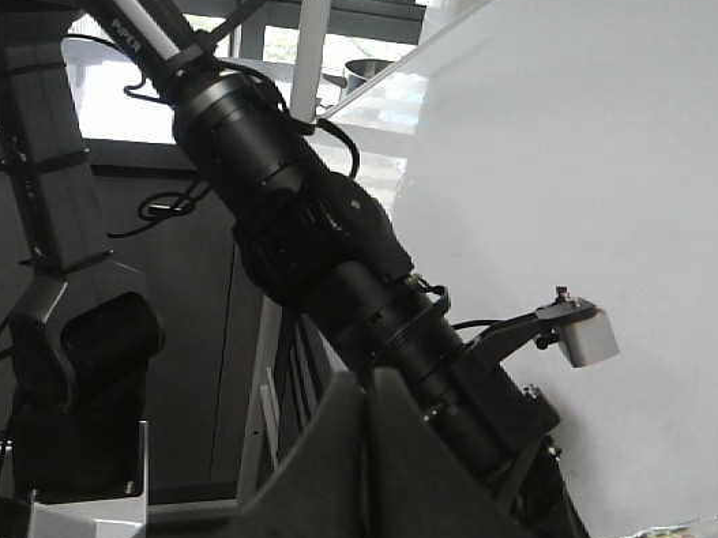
Is the distance from the camera to pixel (356, 277) greater than the distance to pixel (593, 458)? -> no
From the camera, how far is pixel (560, 124)? -> 23.7 inches
Nearer to camera: pixel (384, 120), or pixel (555, 520)? -> pixel (555, 520)
How far away from the viewer does pixel (650, 11) sit? -> 24.8 inches
